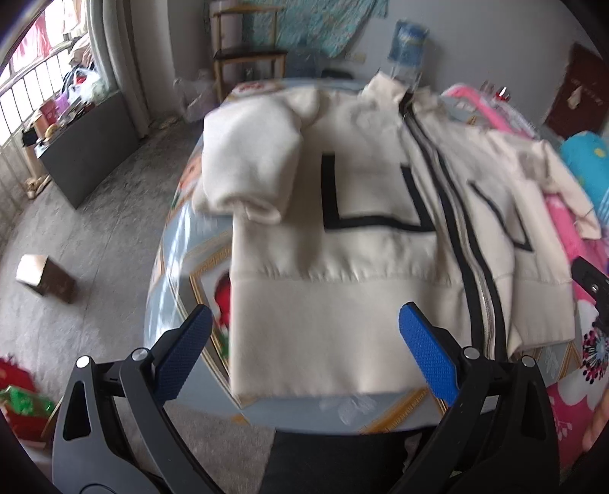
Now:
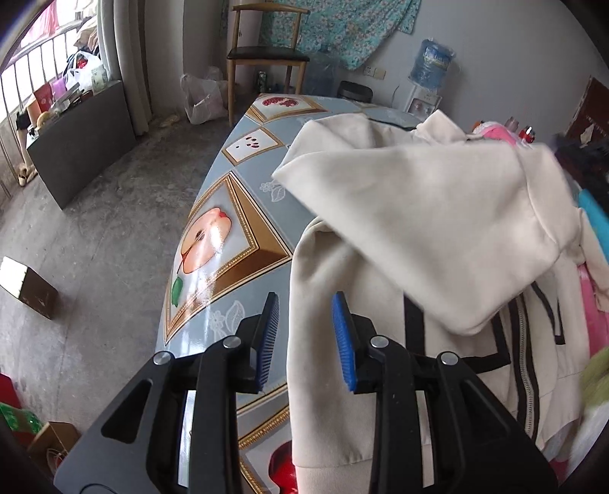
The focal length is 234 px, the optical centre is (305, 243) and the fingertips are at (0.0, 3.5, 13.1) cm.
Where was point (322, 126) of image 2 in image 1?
[274, 99]
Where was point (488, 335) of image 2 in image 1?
[408, 207]
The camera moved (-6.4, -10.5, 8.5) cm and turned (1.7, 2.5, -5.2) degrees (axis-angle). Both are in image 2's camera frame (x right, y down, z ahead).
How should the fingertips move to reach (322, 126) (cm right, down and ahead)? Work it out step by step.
Same point in image 1: (274, 99)
Lens distortion: too large to triangulate
Estimated depth ≈ 27.0 cm
Right of the camera ≈ 2.2 cm
Down from the camera ≈ -14.8 cm
From the fingertips = (right, down, depth) - fingertips = (2.2, -14.8, 27.0) - (0.0, 3.5, 13.1) = (2.2, -18.3, 13.9) cm
Between the fingers? no
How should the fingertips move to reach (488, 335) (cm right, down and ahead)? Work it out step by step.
Same point in image 1: (408, 207)
Lens distortion: too large to triangulate
Estimated depth ≈ 15.1 cm
Right of the camera ≈ 16.7 cm
Down from the camera ≈ 8.4 cm
From the fingertips = (right, down, depth) - fingertips = (16.7, 8.4, 15.1) - (0.0, 3.5, 13.1) = (16.7, 4.9, 2.0) cm
Between the fingers? no
